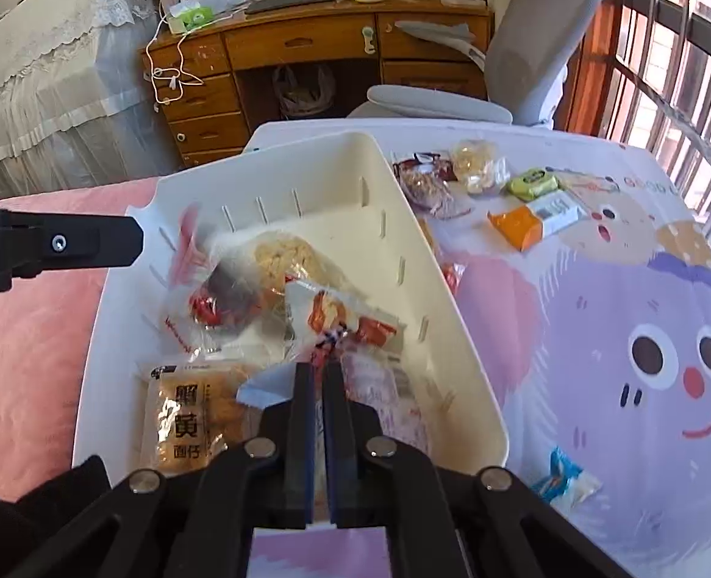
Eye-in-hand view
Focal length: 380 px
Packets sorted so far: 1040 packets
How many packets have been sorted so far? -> So far, 1040 packets have been sorted.
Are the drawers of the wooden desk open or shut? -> Shut
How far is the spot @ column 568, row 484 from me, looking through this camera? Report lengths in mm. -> roughly 212 mm
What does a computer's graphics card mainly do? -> It renders images for the display.
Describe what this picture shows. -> A black gripper reaches over a white bin of wrapped snacks on a table with a cartoon-patterned cover, with a wooden desk and a grey chair behind it.
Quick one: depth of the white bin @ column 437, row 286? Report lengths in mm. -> roughly 234 mm
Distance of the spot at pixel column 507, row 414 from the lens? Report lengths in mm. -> roughly 254 mm
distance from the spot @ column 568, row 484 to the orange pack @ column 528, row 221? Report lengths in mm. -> roughly 247 mm
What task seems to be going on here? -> A gripper seems to be moving packaged snacks into or out of a bin.
